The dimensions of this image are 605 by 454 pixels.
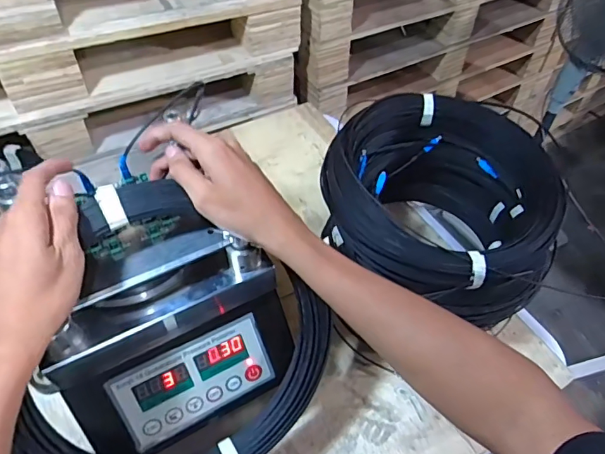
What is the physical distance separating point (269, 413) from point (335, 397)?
14.3 cm

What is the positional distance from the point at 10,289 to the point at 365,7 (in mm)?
1152

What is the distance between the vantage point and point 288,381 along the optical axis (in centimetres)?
52.6

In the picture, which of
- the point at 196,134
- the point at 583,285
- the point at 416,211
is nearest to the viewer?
the point at 196,134

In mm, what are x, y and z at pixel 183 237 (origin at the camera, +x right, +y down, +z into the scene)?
(-113, 10, 471)

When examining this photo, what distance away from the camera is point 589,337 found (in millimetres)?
1566

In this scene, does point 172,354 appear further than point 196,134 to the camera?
Yes

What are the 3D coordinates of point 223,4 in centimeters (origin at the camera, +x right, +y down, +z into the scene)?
(-14.9, -42.9, 93.3)

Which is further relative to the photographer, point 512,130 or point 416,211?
point 416,211

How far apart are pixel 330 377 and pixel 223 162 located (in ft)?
1.231

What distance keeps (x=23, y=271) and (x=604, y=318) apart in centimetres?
177.6

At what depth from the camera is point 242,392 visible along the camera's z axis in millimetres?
529

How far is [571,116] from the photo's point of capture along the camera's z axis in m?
2.067

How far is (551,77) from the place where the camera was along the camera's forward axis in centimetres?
166.0

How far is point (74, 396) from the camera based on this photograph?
1.548 ft

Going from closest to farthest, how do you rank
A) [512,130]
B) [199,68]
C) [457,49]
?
[512,130], [199,68], [457,49]

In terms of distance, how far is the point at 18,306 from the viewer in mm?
350

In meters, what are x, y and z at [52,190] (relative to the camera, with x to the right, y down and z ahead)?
(-0.199, -0.030, 0.404)

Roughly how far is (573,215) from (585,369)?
57.3 centimetres

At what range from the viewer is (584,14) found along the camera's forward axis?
1.294m

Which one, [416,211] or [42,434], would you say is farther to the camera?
[416,211]

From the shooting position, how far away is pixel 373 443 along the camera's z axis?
598 mm

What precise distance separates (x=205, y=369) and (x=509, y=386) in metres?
0.309
